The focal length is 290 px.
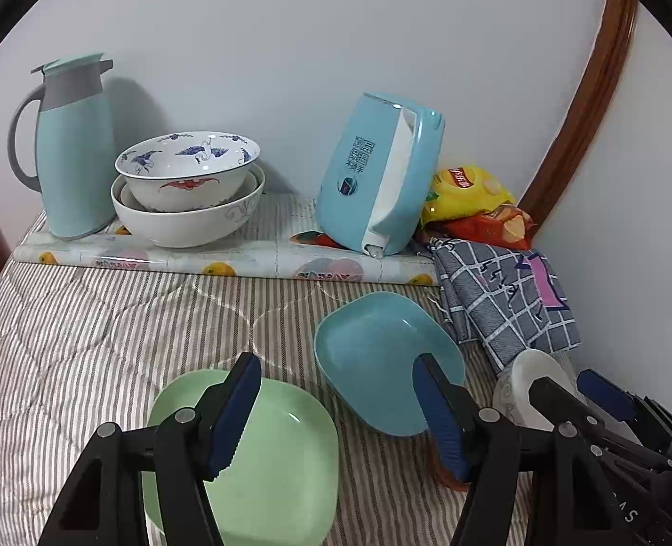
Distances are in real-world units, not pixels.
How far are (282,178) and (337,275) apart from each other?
0.706ft

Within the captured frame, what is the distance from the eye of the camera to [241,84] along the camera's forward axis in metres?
0.330

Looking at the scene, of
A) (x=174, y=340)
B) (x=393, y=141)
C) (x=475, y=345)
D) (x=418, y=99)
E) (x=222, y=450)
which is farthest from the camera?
(x=418, y=99)

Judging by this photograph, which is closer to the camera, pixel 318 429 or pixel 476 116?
pixel 318 429

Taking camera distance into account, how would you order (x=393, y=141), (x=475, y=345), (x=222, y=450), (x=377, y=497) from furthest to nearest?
(x=475, y=345), (x=393, y=141), (x=377, y=497), (x=222, y=450)

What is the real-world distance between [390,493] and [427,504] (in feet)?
0.129

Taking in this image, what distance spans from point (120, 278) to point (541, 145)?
30.82 inches

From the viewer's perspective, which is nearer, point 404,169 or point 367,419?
point 367,419

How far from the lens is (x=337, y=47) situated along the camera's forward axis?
1.039 ft

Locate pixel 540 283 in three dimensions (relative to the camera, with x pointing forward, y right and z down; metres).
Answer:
(0.382, 0.330, 0.014)

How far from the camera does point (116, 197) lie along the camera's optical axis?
0.816ft

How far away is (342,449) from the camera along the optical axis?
0.214m

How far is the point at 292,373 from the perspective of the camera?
10.00 inches

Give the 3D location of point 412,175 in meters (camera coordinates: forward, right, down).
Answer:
(0.260, 0.072, -0.093)

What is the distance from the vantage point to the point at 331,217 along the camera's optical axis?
0.373 metres

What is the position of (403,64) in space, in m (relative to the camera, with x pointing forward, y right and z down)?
(0.347, 0.101, -0.317)

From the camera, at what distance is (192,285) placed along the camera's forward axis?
0.954 feet

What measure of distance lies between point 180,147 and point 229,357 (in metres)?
0.301

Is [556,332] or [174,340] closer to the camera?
[174,340]

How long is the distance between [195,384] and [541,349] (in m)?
0.453

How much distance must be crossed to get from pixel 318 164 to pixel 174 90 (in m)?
0.261

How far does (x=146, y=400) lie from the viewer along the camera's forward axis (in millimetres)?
194

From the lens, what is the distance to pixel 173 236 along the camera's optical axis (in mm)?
260
